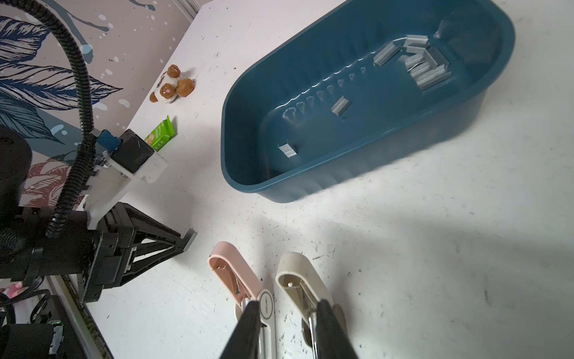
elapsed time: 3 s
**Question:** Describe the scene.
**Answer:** A blue plastic tub with several small pale pieces inside sits on a white surface. Two looped objects, one pink and one cream, lie near the dark gripper fingers at the bottom edge, and a black robot gripper reaches in from the left. A small brown and white object and a green packet lie near the far edge, beside a covering with a leaf pattern.

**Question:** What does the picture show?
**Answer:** A robot's view of a white table with a blue tub of small pale pieces, a few other small items and a second black gripper on the left.

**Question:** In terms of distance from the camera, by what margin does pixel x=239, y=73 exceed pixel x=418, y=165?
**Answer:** Roughly 21.8 cm

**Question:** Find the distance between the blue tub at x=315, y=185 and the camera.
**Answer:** Roughly 21.9 cm

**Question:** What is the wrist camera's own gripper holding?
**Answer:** Nothing that can be seen.

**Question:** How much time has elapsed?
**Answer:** 3 seconds

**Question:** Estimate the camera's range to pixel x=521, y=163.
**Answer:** Roughly 17.0 cm

